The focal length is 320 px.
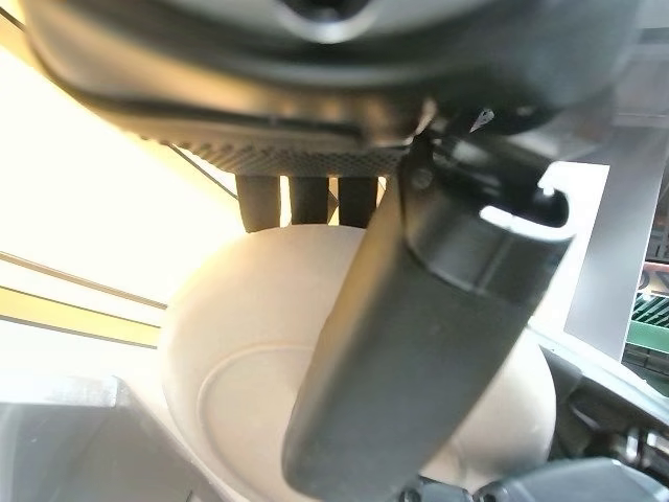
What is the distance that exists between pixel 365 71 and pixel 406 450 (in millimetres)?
93

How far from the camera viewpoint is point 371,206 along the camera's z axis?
121 mm

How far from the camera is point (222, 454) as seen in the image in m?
0.125

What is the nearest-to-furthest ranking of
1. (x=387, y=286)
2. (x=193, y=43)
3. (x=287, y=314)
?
(x=193, y=43), (x=387, y=286), (x=287, y=314)

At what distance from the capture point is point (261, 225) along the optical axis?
0.119 metres

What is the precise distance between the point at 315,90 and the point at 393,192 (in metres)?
0.025

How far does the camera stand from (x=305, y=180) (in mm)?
112

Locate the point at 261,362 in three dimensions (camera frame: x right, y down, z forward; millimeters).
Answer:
(-29, 33, 108)

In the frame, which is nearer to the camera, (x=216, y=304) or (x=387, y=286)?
(x=387, y=286)

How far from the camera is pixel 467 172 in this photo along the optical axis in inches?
2.28

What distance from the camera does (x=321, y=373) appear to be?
3.59 inches

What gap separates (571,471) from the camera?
115 mm

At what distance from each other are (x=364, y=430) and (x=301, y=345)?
0.032m

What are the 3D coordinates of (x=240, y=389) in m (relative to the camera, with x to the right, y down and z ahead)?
(-0.038, 0.044, 0.112)

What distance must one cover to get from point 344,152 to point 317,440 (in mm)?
80

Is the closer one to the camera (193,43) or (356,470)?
(193,43)

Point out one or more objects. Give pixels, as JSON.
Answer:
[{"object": "cream plate", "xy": [246, 361]}]

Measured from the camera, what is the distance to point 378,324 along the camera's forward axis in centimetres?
7.3
